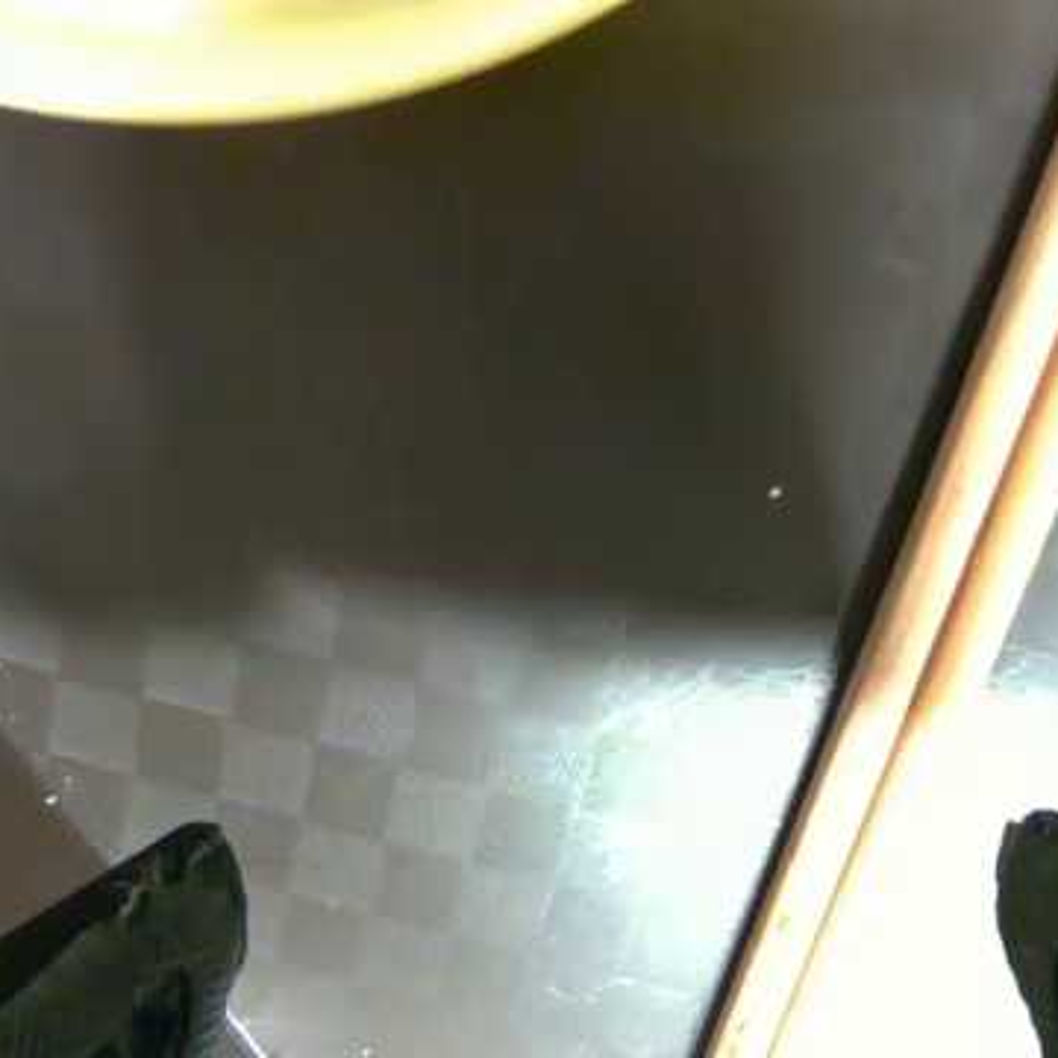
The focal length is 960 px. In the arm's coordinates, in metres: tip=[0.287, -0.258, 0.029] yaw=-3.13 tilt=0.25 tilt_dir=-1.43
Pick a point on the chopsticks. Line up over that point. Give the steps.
Chopsticks: pixel (988, 504)
Where the gripper would land: (612, 720)
Offset right in the image ≈ 0.047 m
Offset up in the image ≈ 0.030 m
Image right, in the arm's axes = (cos(yaw), sin(yaw)) = (cos(-3.13), sin(-3.13)) = (-1.000, -0.012)
Image up, in the arm's axes = (-sin(yaw), cos(yaw)) = (0.012, -1.000)
Move = offset right × image right + offset up × image up = 0.047 × (-1.000, -0.012) + 0.030 × (0.012, -1.000) = (-0.047, -0.031) m
Goal = tip + move = (0.287, -0.258) + (-0.047, -0.031) = (0.240, -0.289) m
Length of the move = √((-0.047)² + (-0.031)²) = 0.056 m
Lined up already (within 0.02 m)? 0.056 ≥ 0.02, so no
